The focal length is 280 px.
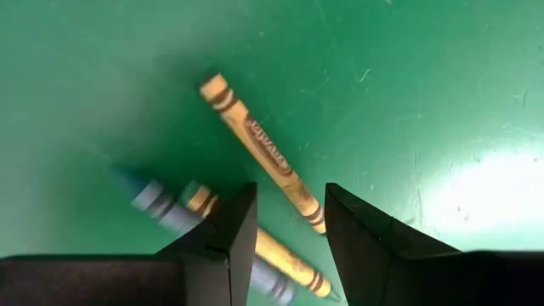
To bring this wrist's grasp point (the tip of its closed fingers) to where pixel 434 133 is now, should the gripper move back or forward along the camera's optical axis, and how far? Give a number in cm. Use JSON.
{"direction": "forward", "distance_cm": 2.5}

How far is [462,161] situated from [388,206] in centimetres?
5.0

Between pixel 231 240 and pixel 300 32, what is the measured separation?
0.08 m

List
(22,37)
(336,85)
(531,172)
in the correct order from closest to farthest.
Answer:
(22,37) → (336,85) → (531,172)

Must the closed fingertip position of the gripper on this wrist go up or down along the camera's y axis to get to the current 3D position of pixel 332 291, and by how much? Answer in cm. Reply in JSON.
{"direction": "down", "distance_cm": 5.1}

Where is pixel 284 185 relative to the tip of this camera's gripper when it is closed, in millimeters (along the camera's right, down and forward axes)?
(-5, -5, 1)

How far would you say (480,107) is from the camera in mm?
139

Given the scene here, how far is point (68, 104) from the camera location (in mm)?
87

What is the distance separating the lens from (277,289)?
120 millimetres

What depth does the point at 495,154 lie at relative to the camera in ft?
0.49

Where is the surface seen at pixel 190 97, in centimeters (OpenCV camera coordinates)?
(-2.8, -1.9, 9.8)

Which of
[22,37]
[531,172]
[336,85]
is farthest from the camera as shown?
[531,172]

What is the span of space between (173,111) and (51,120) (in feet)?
0.12

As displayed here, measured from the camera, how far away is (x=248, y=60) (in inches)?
3.98

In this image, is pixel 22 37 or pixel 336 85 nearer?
pixel 22 37

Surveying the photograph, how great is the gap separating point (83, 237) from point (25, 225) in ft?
0.06

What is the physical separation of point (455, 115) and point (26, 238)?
0.18m

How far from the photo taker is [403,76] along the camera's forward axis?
122 mm

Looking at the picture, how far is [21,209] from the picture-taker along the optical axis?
8.9 centimetres

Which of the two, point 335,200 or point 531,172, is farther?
point 531,172

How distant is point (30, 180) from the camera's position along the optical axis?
0.289 feet

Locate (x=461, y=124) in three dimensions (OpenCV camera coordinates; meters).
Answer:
(0.097, -0.013, 0.138)

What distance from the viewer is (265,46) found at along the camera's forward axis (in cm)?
10.2

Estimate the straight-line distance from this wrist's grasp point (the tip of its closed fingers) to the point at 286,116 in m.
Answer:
0.03

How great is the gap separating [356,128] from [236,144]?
0.173ft

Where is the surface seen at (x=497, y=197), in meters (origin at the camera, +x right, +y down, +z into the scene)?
(0.132, 0.027, 0.157)

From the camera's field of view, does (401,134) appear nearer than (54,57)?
No
